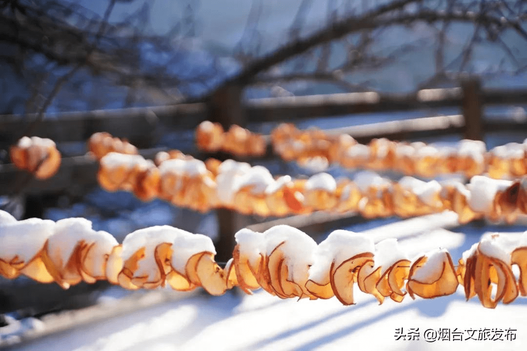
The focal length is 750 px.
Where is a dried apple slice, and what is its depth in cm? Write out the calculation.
Position in the image: (291, 255)
Endpoints: (283, 224), (299, 297)
Size in pixels = sqrt((299 - 283)^2 + (297 - 224)^2) = 75 px
True size ≈ 7.5 cm
Distance from the camera = focal length * true size / size in pixels = 750 * 7.5 / 75 = 75.0 cm
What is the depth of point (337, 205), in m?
1.10
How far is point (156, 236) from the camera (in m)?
0.80
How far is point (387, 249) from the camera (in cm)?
75.4
